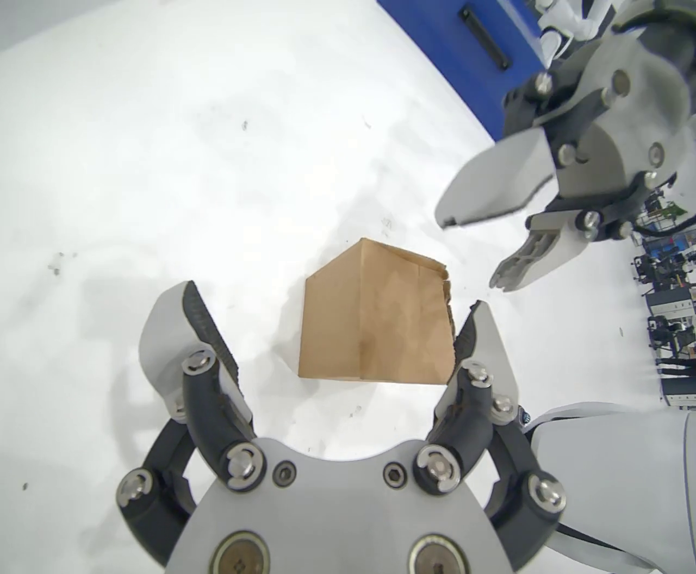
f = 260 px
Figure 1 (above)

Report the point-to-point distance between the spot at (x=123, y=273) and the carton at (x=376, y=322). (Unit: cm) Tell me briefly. 15.5 cm or so.
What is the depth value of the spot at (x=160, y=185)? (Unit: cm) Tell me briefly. Roughly 17.7 cm from the viewpoint.
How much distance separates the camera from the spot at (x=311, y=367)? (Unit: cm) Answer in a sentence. It's 17.5 cm away.
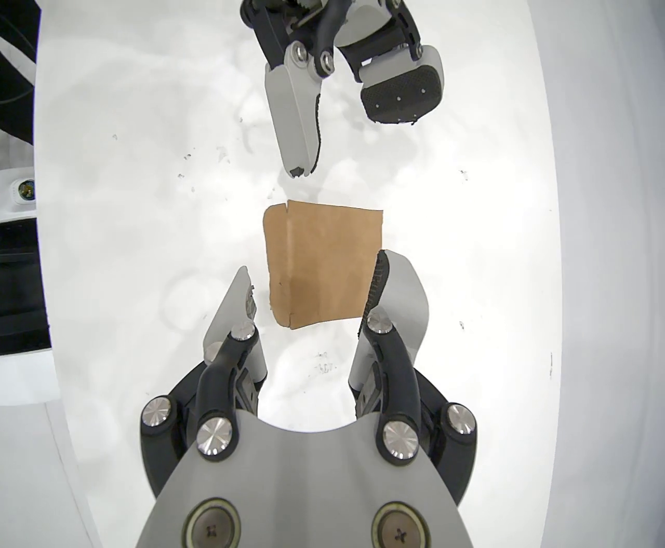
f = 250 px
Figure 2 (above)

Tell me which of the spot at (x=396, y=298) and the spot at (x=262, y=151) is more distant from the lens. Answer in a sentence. The spot at (x=262, y=151) lies farther out.
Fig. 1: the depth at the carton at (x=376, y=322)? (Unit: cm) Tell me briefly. Around 14.3 cm.
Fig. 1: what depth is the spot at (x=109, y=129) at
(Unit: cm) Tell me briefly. Somewhere near 16.6 cm.
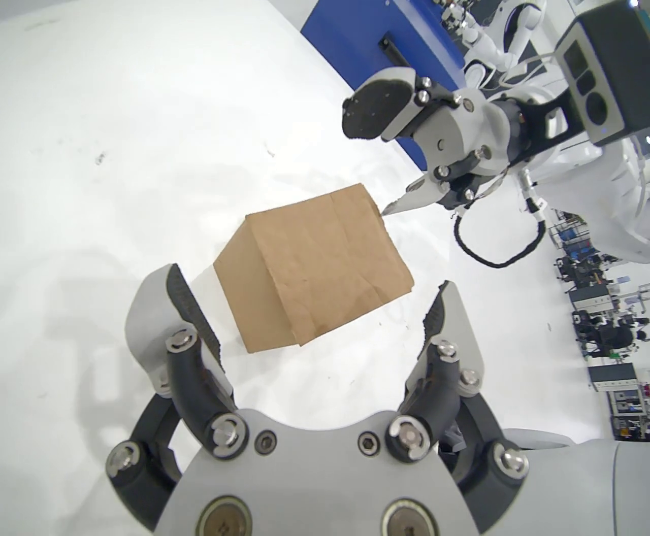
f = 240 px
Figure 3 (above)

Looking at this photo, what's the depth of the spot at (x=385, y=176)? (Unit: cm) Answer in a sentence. The depth is 42.0 cm.
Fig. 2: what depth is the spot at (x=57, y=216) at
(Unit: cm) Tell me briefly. Looks like 24.0 cm.
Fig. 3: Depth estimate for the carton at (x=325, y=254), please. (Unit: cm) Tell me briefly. About 14.6 cm from the camera.
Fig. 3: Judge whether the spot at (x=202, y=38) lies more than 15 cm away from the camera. yep
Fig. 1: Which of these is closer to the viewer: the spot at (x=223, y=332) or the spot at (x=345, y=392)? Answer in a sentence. The spot at (x=223, y=332) is closer.
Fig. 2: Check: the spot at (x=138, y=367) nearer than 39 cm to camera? yep
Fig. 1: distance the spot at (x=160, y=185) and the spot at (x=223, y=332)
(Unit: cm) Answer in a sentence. I'd say 11.2 cm.
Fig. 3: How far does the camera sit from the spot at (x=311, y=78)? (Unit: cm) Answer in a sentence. It's roughly 38.2 cm from the lens.
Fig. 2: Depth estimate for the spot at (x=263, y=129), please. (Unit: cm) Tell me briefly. About 25.5 cm from the camera.
